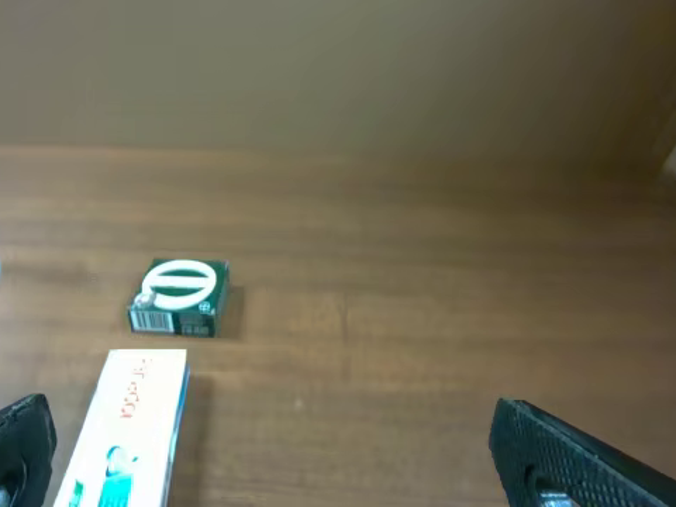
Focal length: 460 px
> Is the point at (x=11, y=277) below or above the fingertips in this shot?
The point at (x=11, y=277) appears above the fingertips in the shot.
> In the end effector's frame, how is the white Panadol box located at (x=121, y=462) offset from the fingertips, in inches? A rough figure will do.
Go 3 in left, 5 in down and 4 in forward.
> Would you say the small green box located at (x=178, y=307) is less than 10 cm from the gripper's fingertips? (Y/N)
N.
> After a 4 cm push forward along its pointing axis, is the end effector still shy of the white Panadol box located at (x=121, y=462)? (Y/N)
Y.
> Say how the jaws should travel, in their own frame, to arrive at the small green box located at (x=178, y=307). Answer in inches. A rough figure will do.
The hand-frame displacement from the fingertips to the small green box located at (x=178, y=307) is 3 in left, 4 in down and 8 in forward.
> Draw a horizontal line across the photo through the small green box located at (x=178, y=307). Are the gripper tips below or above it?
In the photo, the gripper tips are below the small green box located at (x=178, y=307).
